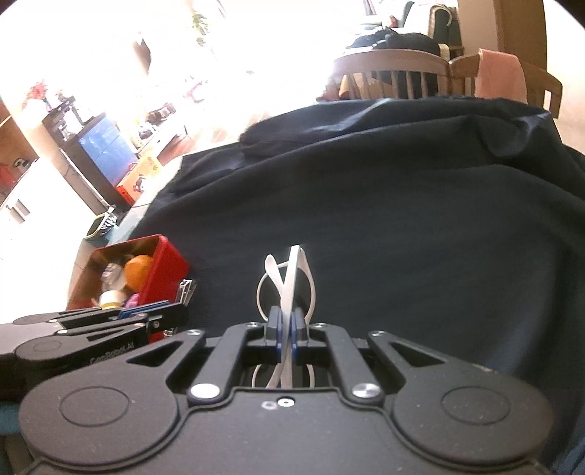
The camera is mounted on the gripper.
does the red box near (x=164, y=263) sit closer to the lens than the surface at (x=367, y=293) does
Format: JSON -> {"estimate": false}
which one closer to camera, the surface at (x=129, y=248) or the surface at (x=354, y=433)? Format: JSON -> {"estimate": "surface at (x=354, y=433)"}
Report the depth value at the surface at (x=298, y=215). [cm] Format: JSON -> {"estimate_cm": 35.1}
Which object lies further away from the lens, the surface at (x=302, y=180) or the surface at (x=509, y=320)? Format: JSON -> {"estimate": "surface at (x=302, y=180)"}
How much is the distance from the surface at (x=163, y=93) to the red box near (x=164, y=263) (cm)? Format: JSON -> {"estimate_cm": 321.5}
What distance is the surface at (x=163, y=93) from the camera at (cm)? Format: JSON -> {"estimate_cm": 257.5}
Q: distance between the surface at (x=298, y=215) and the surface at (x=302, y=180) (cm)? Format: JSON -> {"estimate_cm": 5.1}
